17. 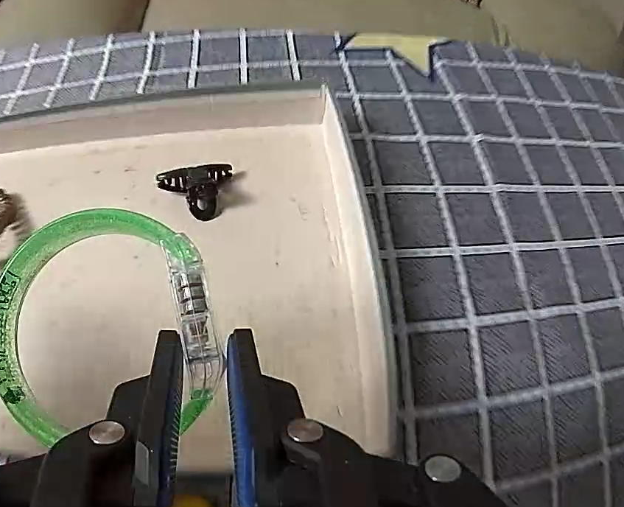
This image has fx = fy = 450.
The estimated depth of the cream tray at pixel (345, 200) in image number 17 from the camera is 24.6 cm.
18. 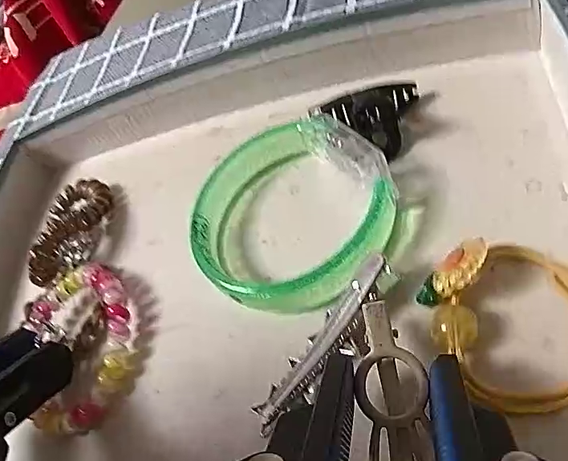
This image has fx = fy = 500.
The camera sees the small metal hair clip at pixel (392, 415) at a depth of 12.0 cm.
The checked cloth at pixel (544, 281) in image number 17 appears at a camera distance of 24.4 cm.
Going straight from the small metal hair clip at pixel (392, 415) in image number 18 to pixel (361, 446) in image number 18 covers 1.6 cm.
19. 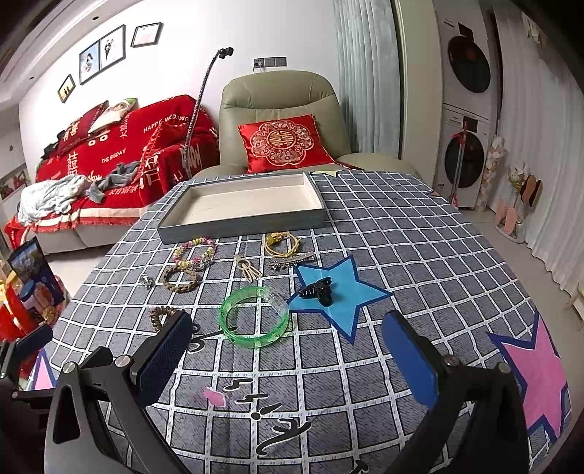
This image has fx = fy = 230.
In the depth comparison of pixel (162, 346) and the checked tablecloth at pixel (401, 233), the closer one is pixel (162, 346).
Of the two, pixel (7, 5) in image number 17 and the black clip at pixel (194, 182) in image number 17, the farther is pixel (7, 5) in image number 17.
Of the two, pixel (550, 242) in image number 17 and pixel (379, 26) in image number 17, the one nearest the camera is pixel (550, 242) in image number 17.
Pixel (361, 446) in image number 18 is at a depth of 12.8 cm.
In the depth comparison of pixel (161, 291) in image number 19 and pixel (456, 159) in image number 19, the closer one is pixel (161, 291) in image number 19.
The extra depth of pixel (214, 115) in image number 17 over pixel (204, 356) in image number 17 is 15.1 cm.
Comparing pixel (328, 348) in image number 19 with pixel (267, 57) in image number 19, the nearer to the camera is pixel (328, 348) in image number 19.
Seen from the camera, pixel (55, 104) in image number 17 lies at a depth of 30.1 cm.
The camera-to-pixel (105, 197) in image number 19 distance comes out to 100.7 cm.
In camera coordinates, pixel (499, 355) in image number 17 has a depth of 22.1 cm.
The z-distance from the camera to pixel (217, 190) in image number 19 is 52.6 cm.
